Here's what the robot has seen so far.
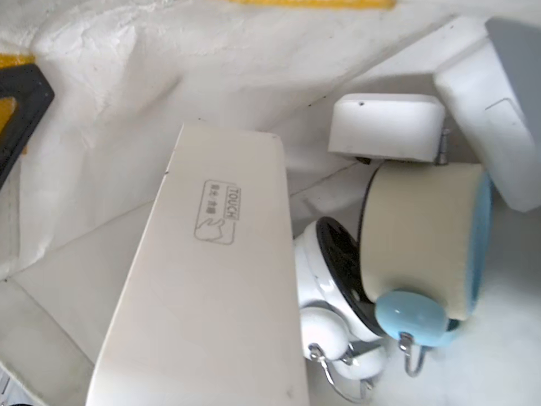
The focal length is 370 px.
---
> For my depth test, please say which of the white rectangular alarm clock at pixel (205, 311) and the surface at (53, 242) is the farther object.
The surface at (53, 242)
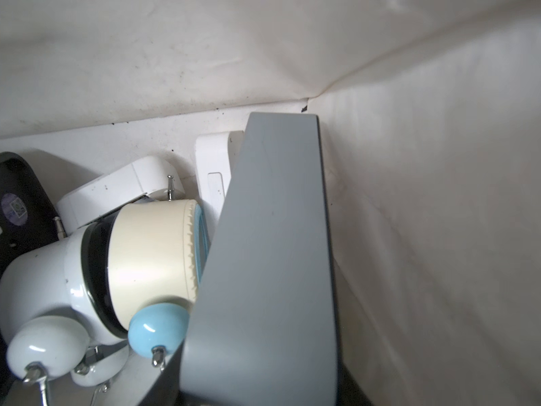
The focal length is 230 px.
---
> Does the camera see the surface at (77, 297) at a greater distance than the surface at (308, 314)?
Yes
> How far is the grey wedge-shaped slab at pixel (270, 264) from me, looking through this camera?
73 mm
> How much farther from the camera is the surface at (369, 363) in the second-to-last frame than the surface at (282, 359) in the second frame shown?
196 mm
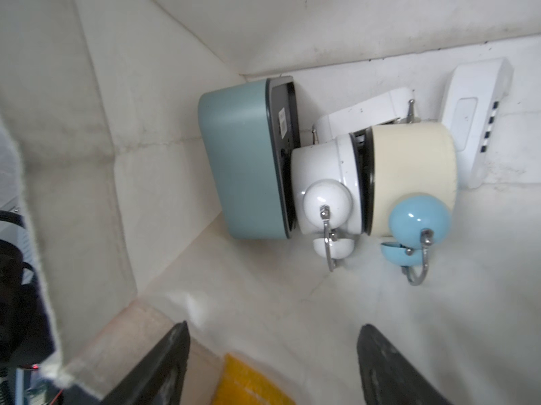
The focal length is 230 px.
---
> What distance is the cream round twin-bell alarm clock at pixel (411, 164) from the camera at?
147 mm
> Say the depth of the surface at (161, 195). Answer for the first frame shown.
114 mm
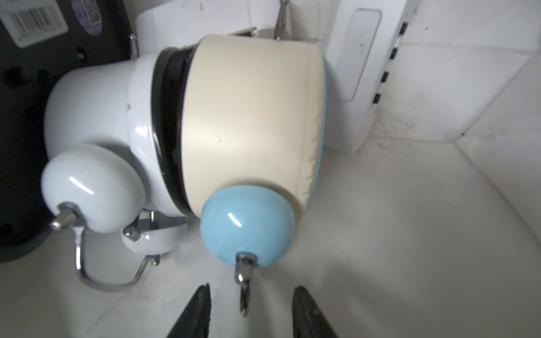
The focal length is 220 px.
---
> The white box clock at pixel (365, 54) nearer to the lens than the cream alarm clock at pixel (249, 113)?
No
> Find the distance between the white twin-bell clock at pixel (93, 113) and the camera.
82 mm
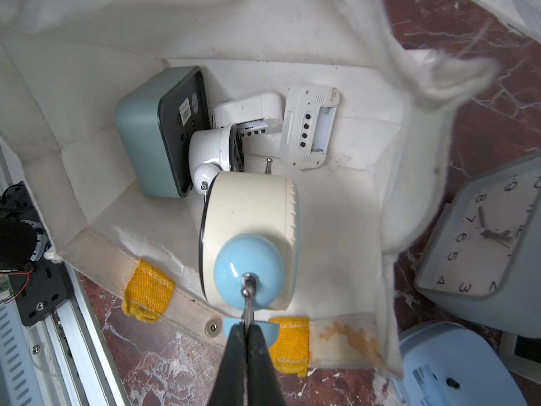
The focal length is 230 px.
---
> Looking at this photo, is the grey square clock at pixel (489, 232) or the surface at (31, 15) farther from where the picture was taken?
The grey square clock at pixel (489, 232)
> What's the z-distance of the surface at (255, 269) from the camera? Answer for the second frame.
72 mm
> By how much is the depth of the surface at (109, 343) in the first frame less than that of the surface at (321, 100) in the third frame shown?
168 mm
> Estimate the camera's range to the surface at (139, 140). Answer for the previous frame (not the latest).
82 mm
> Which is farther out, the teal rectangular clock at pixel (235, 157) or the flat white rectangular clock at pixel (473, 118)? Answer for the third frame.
The flat white rectangular clock
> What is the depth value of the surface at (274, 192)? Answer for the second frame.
90 mm
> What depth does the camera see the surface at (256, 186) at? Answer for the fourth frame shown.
78 mm
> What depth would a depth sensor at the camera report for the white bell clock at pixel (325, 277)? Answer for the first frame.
232 mm
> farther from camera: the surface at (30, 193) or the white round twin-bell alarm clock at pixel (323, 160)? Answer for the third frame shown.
The white round twin-bell alarm clock at pixel (323, 160)
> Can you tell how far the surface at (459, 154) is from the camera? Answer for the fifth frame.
329 mm
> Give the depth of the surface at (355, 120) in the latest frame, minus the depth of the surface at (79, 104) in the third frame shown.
215 mm
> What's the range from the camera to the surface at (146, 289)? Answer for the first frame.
87 mm
